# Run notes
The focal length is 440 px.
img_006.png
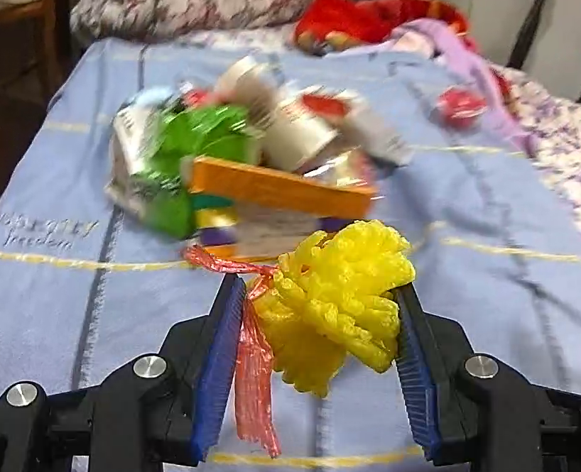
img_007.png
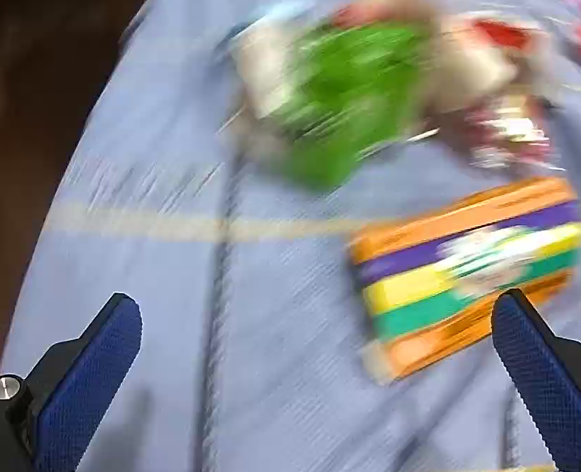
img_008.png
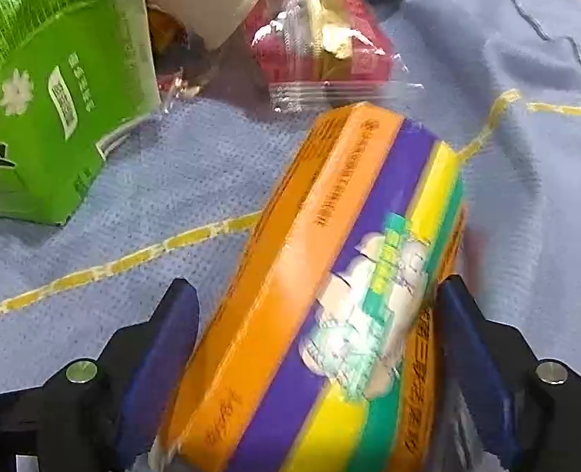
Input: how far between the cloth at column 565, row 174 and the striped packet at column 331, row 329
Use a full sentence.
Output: The distance separating the cloth at column 565, row 174 and the striped packet at column 331, row 329 is roughly 0.126 m.
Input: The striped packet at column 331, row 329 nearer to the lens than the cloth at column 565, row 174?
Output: Yes.
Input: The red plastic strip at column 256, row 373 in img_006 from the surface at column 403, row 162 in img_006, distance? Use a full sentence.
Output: The distance of the red plastic strip at column 256, row 373 in img_006 from the surface at column 403, row 162 in img_006 is about 0.285 m.
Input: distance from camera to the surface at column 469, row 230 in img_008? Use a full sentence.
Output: The distance between the camera and the surface at column 469, row 230 in img_008 comes out to 0.136 m.
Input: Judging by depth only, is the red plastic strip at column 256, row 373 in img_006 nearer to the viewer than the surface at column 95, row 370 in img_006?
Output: Yes.
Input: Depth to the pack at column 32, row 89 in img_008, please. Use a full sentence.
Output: The depth of the pack at column 32, row 89 in img_008 is 0.100 m.
